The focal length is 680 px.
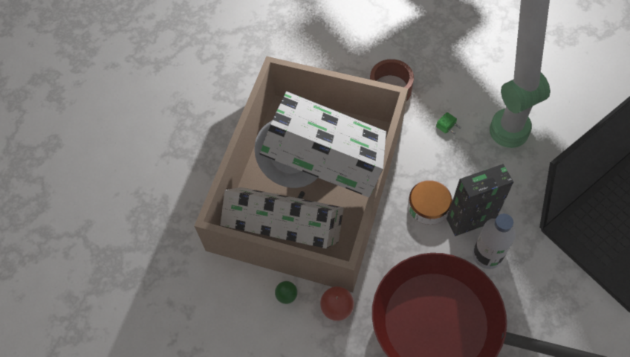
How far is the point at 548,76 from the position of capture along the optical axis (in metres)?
1.510

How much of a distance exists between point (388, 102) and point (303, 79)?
18.4 cm

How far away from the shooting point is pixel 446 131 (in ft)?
4.713

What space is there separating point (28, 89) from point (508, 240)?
1.088 metres

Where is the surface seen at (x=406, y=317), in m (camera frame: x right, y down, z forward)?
(0.169, 0.257, 1.259)

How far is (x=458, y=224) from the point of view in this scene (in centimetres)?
129.0

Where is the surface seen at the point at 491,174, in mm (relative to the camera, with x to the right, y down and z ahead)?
(312, -7, 1207)

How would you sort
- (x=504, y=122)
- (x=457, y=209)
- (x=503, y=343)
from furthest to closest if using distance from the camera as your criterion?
(x=504, y=122)
(x=457, y=209)
(x=503, y=343)

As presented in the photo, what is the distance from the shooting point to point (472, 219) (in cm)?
129.0

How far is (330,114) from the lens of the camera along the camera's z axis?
1295 millimetres

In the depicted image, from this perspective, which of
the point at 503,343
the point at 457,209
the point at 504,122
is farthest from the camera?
the point at 504,122

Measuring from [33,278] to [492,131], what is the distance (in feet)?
3.170

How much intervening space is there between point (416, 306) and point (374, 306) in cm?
9.1

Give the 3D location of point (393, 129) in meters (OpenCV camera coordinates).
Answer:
(0.151, -0.095, 1.317)

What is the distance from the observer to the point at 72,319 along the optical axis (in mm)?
1283

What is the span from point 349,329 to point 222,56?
69.3 cm

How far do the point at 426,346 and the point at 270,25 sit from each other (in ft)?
2.686

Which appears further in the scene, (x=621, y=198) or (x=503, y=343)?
(x=621, y=198)

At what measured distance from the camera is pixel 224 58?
156.3 centimetres

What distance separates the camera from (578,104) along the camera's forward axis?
147.3cm

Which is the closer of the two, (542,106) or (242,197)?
(242,197)

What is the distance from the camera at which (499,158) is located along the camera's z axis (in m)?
1.416
